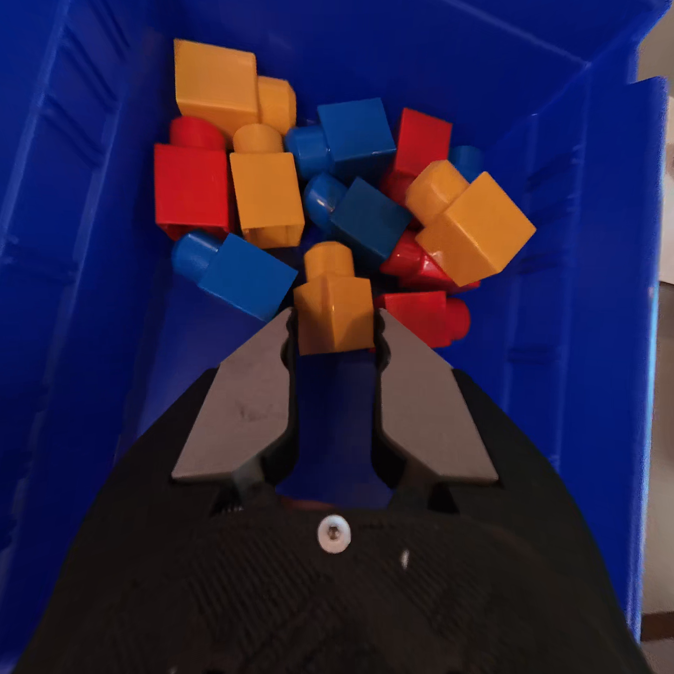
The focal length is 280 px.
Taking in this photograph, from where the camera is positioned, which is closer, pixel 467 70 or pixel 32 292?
pixel 32 292

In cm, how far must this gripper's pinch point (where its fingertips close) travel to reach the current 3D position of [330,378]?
4.7

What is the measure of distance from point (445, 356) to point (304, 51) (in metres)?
0.184

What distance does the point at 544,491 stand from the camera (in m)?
0.060

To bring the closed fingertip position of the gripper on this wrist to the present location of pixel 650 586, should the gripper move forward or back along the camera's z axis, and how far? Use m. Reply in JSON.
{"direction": "forward", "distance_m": 0.072}

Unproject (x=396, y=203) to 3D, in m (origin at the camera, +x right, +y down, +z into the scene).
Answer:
(0.033, -0.073, 0.156)

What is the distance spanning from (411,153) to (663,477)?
1.065 feet

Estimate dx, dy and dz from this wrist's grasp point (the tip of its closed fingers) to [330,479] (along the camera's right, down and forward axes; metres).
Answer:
(-0.003, 0.101, 0.020)

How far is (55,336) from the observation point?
10.1 cm

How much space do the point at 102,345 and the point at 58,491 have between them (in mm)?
59

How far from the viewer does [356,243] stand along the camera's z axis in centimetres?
15.4

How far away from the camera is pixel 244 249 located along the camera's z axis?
0.449 ft

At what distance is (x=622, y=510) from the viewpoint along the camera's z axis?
97 mm

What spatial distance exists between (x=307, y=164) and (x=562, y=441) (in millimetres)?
178

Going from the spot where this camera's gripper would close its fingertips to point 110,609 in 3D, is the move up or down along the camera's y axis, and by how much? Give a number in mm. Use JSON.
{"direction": "down", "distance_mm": 55}

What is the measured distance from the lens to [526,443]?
0.230ft

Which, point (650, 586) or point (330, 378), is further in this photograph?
point (650, 586)

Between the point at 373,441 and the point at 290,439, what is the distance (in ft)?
0.073

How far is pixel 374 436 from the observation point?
0.248ft

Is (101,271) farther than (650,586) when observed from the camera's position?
No

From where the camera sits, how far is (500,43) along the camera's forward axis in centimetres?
12.9

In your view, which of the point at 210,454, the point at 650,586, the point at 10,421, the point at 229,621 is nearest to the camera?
the point at 229,621

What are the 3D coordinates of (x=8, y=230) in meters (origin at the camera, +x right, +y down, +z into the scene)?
(-0.094, -0.030, 0.081)

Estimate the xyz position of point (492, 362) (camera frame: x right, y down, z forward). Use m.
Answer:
(0.085, 0.014, 0.154)

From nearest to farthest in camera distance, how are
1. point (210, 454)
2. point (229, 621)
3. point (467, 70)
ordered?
1. point (229, 621)
2. point (210, 454)
3. point (467, 70)

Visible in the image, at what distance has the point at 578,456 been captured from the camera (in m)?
0.111

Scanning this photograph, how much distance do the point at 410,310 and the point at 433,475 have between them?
0.328ft
